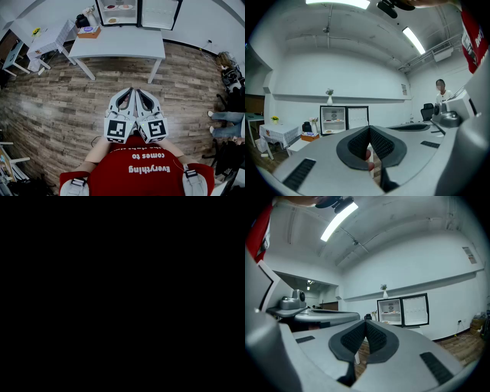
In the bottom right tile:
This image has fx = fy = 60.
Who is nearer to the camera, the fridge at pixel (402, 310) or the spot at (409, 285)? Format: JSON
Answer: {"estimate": "fridge at pixel (402, 310)"}
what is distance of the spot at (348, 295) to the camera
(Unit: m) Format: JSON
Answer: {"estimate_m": 2.3}
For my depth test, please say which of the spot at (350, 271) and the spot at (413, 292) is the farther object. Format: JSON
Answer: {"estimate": "spot at (350, 271)"}
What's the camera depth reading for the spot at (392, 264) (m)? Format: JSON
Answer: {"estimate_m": 1.4}
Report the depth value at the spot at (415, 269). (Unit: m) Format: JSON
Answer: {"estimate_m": 1.0}
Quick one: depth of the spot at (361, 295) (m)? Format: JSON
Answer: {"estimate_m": 1.9}
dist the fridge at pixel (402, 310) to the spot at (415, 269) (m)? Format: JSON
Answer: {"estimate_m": 1.0}
